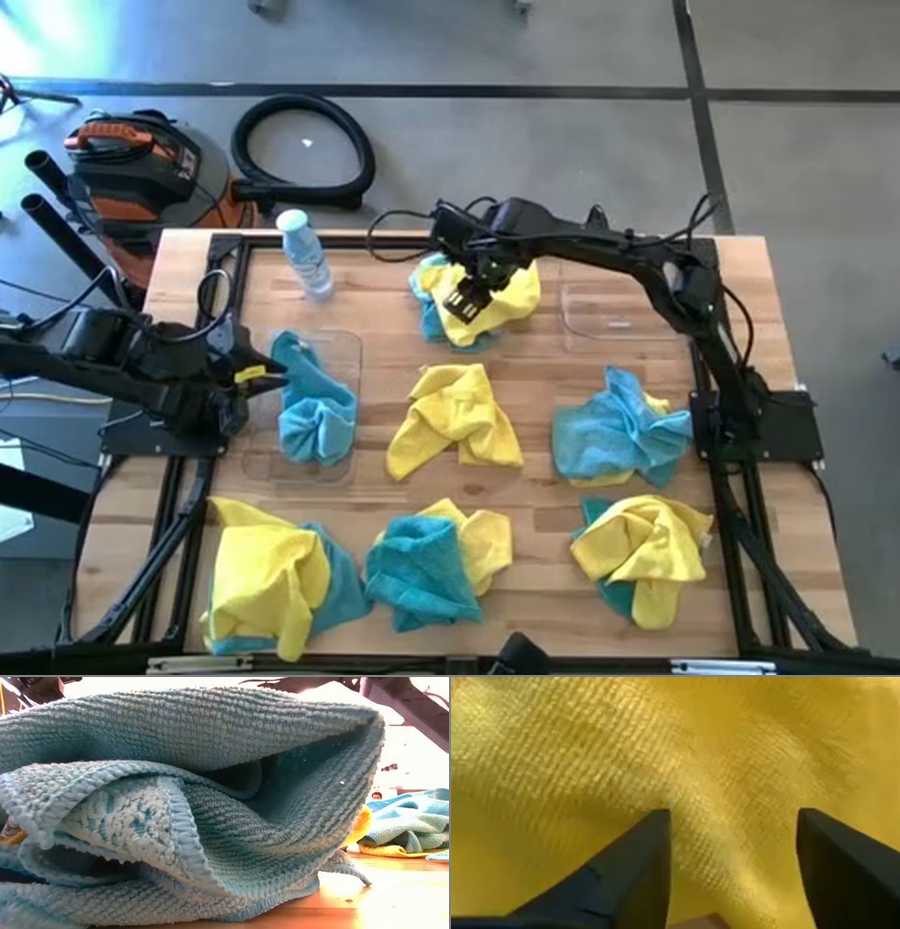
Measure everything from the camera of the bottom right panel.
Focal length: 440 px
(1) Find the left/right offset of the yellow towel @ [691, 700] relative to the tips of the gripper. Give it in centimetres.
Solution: left: 1.2 cm
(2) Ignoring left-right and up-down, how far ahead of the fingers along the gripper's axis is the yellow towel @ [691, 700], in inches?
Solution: 0.6 in
